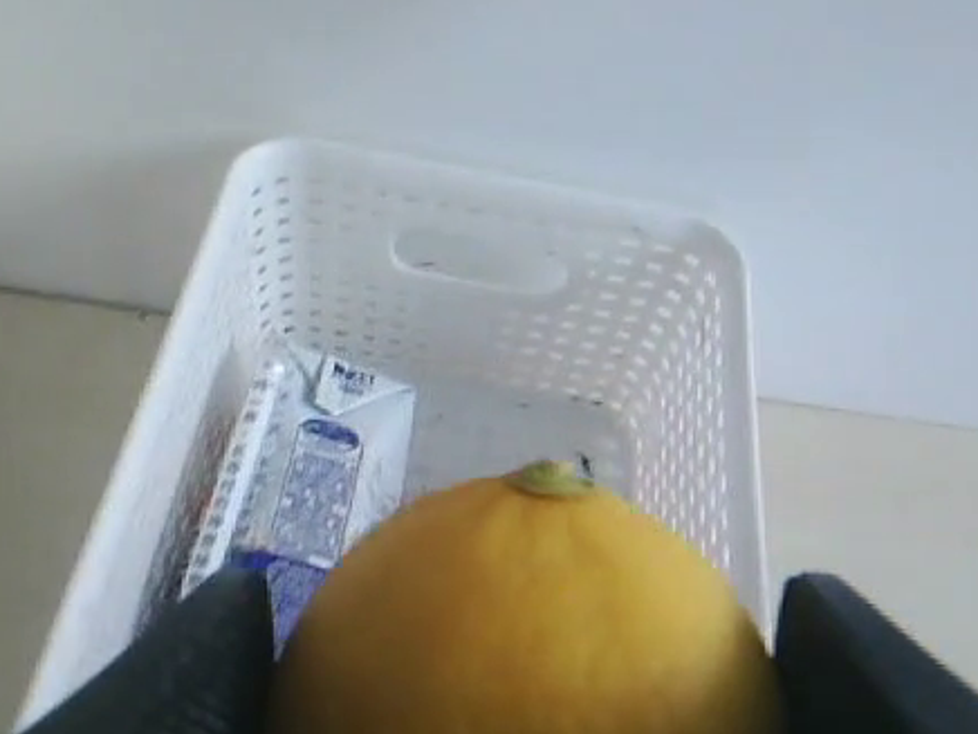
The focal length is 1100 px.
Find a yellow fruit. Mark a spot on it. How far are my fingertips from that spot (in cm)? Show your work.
Where the fingertips would meet: at (532, 655), depth ~ 12.0 cm
Yellow fruit: at (526, 703), depth ~ 9.1 cm
Forward = object depth - fingertip depth = 9.1 - 12.0 = -2.9 cm
Right of the fingertips ~ -0.1 cm
Down from the fingertips ~ -0.4 cm
Straight-line distance = sqrt(forward**2 + right**2 + down**2) = sqrt((-2.9)**2 + (-0.1)**2 + (-0.4)**2) = 2.9 cm
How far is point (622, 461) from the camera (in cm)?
36.5
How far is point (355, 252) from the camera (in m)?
0.34
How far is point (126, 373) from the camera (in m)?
0.37
